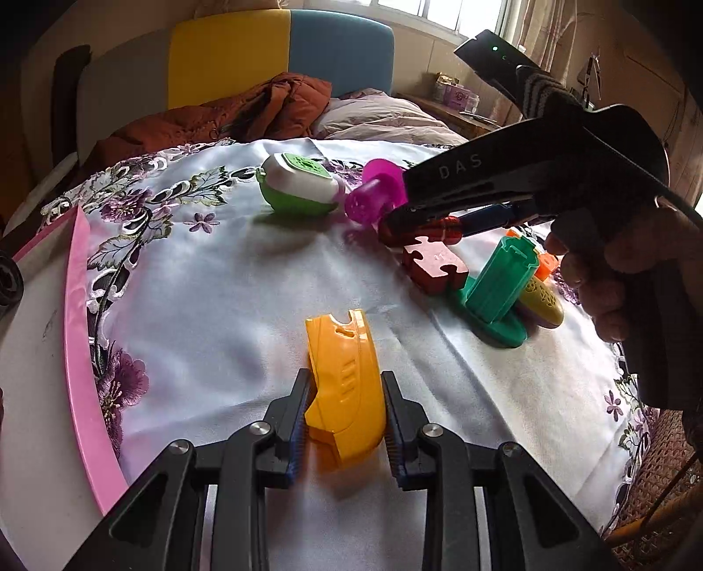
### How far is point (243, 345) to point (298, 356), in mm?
29 millimeters

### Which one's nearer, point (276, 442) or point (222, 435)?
point (276, 442)

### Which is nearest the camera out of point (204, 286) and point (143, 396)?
point (143, 396)

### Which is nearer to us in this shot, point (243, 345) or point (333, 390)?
point (333, 390)

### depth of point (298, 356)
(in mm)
131 millimeters

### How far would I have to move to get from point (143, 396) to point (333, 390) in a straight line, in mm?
94 millimeters

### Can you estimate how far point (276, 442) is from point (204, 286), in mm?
113 millimeters

